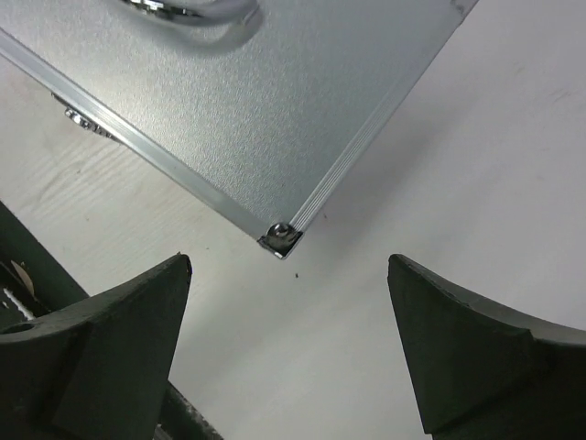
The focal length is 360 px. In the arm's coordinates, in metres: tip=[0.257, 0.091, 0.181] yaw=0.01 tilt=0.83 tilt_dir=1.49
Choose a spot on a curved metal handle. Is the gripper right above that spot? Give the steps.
Curved metal handle: at (216, 13)
Going straight down, the gripper lands at: (285, 256)
Gap right in the image ≈ -0.030 m
Gap up in the image ≈ 0.105 m
Image right, in the arm's axes = (cos(yaw), sin(yaw)) = (cos(0.01), sin(0.01)) = (1.000, 0.010)
Image up, in the arm's axes = (-sin(yaw), cos(yaw)) = (-0.010, 1.000)
Move = gap right * image right + gap up * image up = -0.030 * (1.000, 0.010) + 0.105 * (-0.010, 1.000) = (-0.031, 0.105) m
Goal = tip + move = (0.257, 0.091) + (-0.031, 0.105) = (0.226, 0.196) m
Distance to move = sqrt((-0.031)^2 + 0.105^2) = 0.109 m
Lined up (within 0.02 m)? 0.109 >= 0.02, so no
